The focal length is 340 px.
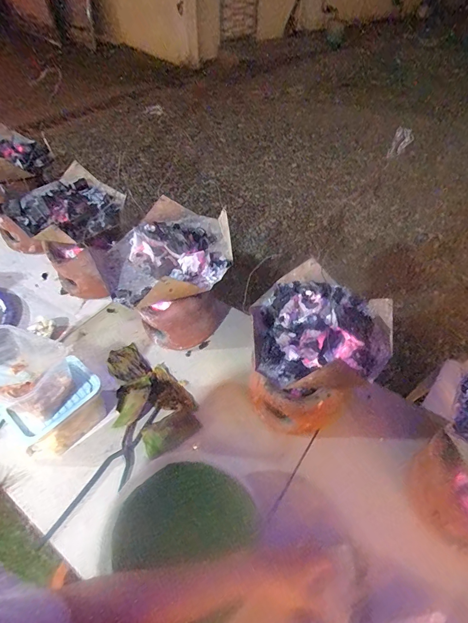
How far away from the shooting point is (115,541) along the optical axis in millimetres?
501

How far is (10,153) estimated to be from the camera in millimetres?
852

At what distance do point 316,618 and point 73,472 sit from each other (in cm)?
45.6

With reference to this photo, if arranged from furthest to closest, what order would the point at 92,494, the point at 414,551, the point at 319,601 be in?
the point at 92,494
the point at 414,551
the point at 319,601

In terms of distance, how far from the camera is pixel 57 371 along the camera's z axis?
0.614 m

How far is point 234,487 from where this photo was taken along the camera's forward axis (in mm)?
549

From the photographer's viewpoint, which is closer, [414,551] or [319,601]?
[319,601]

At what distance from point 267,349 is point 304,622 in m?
0.385

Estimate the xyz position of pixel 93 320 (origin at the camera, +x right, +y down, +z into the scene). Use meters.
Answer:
(-0.358, 0.024, 0.867)

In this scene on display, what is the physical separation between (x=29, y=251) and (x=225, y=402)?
2.429 ft

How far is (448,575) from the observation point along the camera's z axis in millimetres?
515

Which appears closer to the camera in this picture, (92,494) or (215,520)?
(215,520)

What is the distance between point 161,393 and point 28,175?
67.0 centimetres

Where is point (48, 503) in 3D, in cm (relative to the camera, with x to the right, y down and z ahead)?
(-32.3, 33.5, 59.1)

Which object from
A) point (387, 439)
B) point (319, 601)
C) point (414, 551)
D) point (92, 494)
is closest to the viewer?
point (319, 601)

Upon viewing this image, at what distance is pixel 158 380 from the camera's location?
75.0 centimetres

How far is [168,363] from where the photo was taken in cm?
79.6

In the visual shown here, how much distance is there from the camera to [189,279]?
0.646 meters

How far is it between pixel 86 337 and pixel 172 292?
0.353m

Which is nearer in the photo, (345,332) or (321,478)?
(345,332)

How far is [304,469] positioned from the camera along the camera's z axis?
642 mm

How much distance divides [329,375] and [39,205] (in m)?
0.743

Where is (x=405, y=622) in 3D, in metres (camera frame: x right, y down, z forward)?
(0.239, 0.433, 0.473)
